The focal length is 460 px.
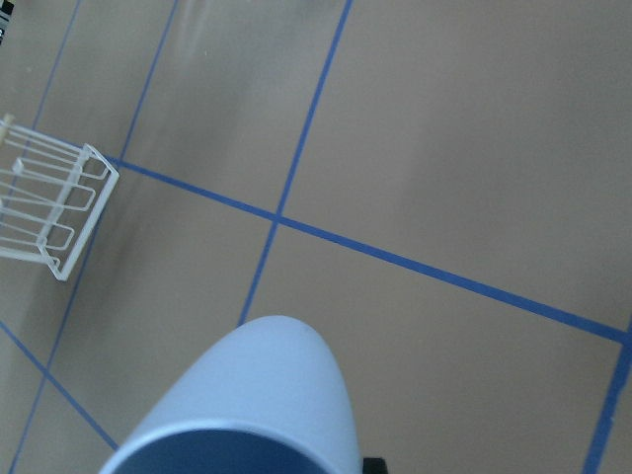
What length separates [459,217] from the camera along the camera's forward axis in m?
0.468

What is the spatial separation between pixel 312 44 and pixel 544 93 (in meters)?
0.323

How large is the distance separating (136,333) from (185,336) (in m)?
0.113

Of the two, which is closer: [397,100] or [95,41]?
[397,100]

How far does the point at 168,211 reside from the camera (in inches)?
28.97

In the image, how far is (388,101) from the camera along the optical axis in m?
0.547

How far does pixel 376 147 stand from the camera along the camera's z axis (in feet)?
1.777

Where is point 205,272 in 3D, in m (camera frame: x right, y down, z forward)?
(-0.159, 0.053, 0.656)

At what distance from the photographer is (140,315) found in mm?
714

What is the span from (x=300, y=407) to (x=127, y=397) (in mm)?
665

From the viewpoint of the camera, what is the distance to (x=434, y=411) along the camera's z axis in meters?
0.441

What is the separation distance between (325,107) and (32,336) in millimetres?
738

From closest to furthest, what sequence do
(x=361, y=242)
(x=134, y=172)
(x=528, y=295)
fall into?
(x=528, y=295), (x=361, y=242), (x=134, y=172)

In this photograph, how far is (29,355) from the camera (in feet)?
2.900

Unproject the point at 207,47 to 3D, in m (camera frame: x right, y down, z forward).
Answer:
(-0.183, -0.316, 0.767)

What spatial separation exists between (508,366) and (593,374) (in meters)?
0.067

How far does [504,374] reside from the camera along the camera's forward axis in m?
0.413

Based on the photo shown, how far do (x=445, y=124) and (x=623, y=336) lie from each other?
10.39 inches

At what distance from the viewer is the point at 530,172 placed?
439mm

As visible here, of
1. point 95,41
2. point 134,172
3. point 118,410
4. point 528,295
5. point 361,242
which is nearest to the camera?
point 528,295

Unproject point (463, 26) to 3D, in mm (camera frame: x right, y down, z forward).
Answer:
(165, -235, 510)

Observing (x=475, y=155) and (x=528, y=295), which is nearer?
(x=528, y=295)

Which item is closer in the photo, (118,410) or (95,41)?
(118,410)
